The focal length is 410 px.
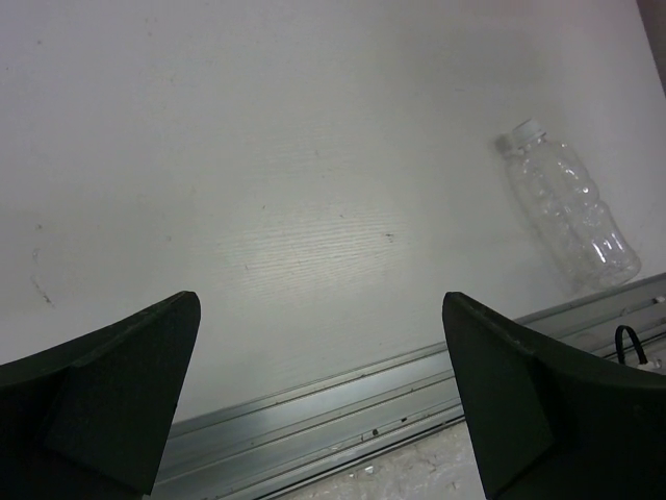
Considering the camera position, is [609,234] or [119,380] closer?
[119,380]

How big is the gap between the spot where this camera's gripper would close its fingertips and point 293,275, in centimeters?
21.7

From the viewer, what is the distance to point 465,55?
482 mm

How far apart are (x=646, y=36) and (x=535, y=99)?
0.30 m

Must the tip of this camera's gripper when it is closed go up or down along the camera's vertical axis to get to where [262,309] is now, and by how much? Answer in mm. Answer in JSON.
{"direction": "down", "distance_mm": 30}

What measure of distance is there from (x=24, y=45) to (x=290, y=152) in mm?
223

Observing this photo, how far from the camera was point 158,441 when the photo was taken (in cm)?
11.6

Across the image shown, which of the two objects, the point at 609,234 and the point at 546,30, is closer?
the point at 609,234

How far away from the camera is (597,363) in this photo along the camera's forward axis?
0.08 m

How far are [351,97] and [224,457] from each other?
1.158 ft

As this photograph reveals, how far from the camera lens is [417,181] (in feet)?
1.41

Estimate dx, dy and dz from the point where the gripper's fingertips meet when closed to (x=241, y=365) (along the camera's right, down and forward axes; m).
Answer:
(-0.072, 0.074, 0.187)

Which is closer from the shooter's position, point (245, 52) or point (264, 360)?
point (264, 360)

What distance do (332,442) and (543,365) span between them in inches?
12.41

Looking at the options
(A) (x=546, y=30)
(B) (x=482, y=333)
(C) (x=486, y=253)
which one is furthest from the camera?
(A) (x=546, y=30)

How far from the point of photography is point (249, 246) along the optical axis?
0.35 meters

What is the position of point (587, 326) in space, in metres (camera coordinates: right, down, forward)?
(0.305, 0.086, 0.487)

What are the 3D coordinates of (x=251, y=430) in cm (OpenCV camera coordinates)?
(-7.0, 14.4, 33.4)

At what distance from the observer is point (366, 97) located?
42.2cm

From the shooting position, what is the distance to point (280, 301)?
1.170 ft

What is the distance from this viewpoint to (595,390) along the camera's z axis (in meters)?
0.06

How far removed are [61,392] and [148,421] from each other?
39mm

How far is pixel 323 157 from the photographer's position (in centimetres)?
39.3

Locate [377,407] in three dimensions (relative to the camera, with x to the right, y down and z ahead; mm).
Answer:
(39, 141, 376)

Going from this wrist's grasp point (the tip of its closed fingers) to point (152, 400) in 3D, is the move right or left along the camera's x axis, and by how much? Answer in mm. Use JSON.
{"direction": "left", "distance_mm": 45}

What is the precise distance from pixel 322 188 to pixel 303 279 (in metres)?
0.09

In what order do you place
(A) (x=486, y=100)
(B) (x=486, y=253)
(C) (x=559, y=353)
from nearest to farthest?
(C) (x=559, y=353), (B) (x=486, y=253), (A) (x=486, y=100)
